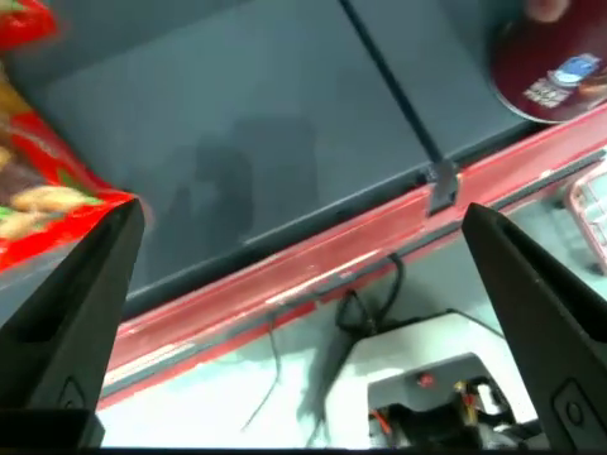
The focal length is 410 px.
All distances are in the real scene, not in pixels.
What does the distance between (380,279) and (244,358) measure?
0.41 metres

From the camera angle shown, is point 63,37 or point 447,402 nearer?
point 63,37

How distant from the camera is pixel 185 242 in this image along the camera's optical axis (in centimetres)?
21.3

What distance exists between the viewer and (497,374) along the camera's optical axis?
910 mm

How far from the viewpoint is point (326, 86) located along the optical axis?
9.39 inches

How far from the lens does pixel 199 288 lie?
0.21 meters

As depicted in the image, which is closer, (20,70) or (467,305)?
(20,70)

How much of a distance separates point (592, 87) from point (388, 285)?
940 millimetres

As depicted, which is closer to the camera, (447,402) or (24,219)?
(24,219)

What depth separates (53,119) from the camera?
224 mm

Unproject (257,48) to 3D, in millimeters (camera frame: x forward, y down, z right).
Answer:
(242, -104, -27)

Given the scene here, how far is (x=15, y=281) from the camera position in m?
0.20

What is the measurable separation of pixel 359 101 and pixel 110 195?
14.4cm

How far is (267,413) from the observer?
3.449ft

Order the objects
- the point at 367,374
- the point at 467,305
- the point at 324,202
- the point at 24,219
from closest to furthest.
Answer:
the point at 24,219, the point at 324,202, the point at 367,374, the point at 467,305

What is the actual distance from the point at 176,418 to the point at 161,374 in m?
0.13

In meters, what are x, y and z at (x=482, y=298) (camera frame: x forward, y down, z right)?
(1.143, 0.193, 0.477)

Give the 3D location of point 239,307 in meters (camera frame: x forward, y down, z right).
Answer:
(0.236, 0.046, -0.037)

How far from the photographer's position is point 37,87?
22.8 centimetres

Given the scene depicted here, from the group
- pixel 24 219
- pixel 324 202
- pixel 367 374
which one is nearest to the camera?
pixel 24 219

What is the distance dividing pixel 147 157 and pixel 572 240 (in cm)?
128.1

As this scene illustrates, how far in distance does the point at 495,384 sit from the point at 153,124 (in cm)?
96.5

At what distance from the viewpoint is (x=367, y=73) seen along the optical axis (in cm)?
24.2
